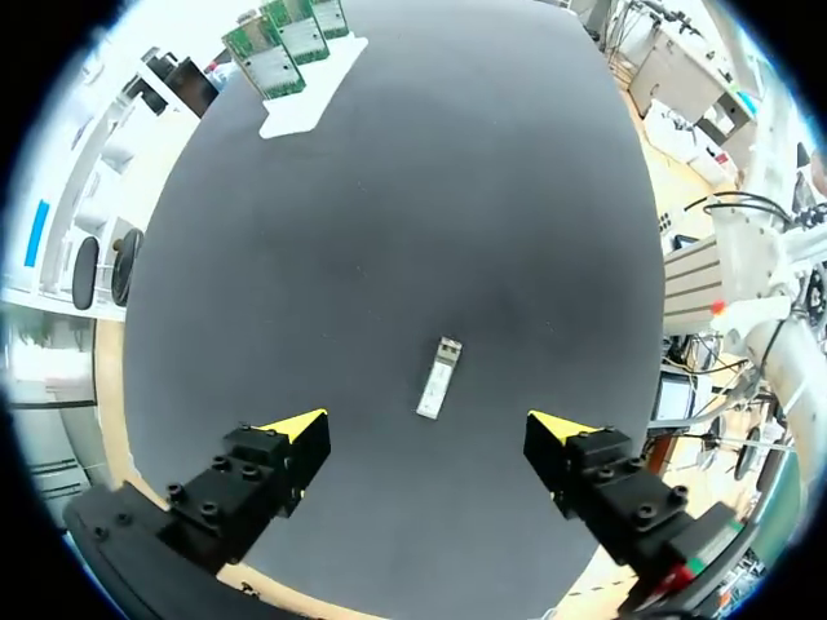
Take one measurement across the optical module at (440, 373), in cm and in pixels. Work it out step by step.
Actual size ≈ 5.7 cm
Opposite edges: (426, 416), (452, 340)
Apparent size = sqrt((452 - 426)^2 + (416 - 340)^2) = 80 px
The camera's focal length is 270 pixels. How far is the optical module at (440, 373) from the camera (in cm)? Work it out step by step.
Distance = focal length * actual size / apparent size = 270 * 5.7 / 80 = 19.2 cm
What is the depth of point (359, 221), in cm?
20.7
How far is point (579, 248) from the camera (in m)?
0.194
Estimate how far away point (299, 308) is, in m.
0.201
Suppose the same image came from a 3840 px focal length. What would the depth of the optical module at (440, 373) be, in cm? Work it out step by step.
Distance = focal length * actual size / apparent size = 3840 * 5.7 / 80 = 273.6 cm
